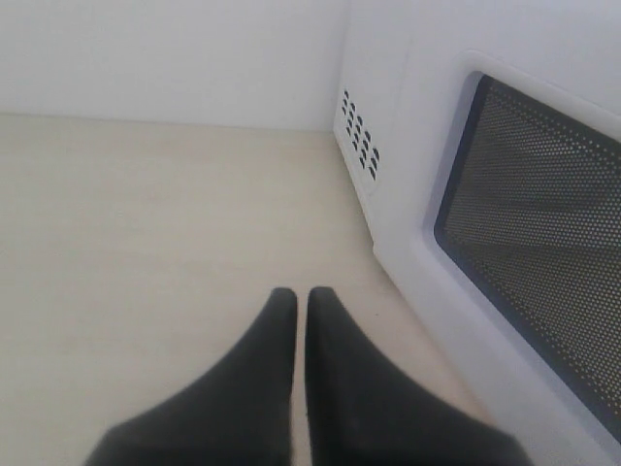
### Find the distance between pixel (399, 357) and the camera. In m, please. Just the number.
0.348

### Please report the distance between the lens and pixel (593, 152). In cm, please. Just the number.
22.1

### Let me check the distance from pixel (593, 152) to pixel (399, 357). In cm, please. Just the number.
19.5

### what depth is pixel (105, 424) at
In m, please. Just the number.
0.282

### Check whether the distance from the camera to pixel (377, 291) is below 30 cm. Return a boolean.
False

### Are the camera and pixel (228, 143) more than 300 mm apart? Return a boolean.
True

